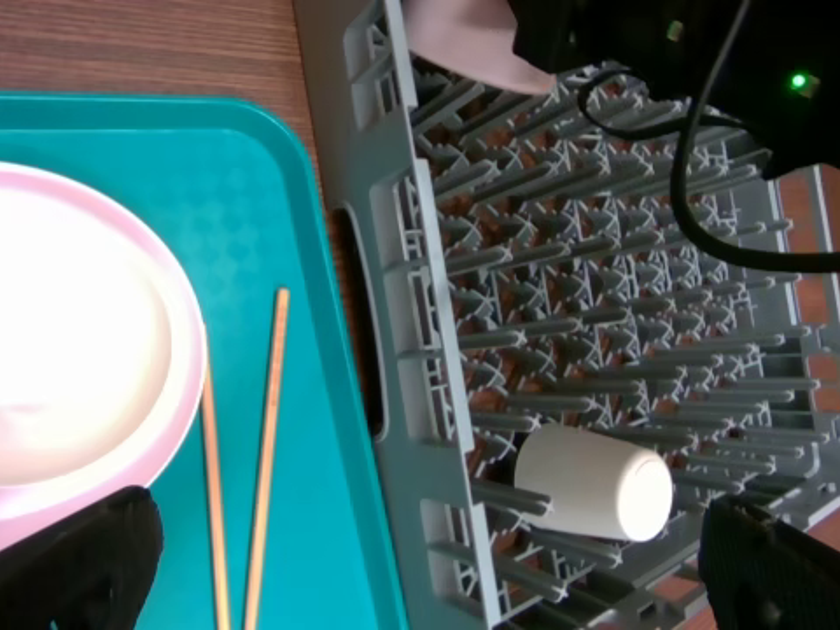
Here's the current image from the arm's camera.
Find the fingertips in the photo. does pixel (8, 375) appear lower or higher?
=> higher
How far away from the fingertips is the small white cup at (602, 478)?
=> roughly 28.9cm
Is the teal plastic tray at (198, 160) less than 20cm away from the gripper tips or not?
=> no
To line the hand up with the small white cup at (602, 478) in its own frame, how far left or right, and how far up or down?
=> 10.7cm right and 17.5cm down
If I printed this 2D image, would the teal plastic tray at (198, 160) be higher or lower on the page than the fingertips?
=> higher
